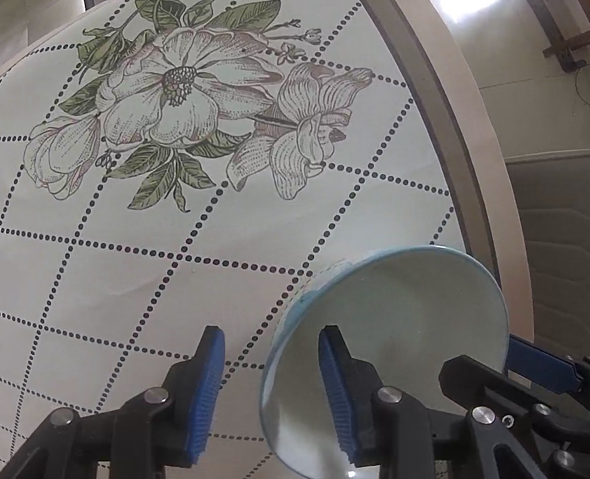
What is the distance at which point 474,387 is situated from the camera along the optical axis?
0.336 feet

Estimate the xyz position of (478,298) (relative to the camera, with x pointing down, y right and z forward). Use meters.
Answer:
(0.025, 0.083, 0.125)

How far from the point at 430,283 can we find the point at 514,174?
30.5cm

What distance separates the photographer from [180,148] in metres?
0.149

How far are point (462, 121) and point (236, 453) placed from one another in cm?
25.9

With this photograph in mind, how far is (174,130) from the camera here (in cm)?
14.8

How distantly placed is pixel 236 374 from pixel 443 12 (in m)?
1.328

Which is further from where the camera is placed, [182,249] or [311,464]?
[182,249]

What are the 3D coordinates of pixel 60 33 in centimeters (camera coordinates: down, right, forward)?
(-12.8, -13.8, 12.5)

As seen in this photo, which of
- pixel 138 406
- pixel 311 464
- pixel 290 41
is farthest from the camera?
pixel 290 41

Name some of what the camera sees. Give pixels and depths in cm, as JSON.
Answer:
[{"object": "blue-rimmed bowl", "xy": [393, 340], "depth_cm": 16.6}, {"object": "table", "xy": [58, 287], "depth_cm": 14.6}]

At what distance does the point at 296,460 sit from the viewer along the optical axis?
114mm

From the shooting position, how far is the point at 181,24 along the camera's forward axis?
0.139 m

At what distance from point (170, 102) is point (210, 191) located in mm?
53

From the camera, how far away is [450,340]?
0.145 meters

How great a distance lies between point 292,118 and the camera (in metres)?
0.156

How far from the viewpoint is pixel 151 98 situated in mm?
143

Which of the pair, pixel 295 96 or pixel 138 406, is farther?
pixel 295 96
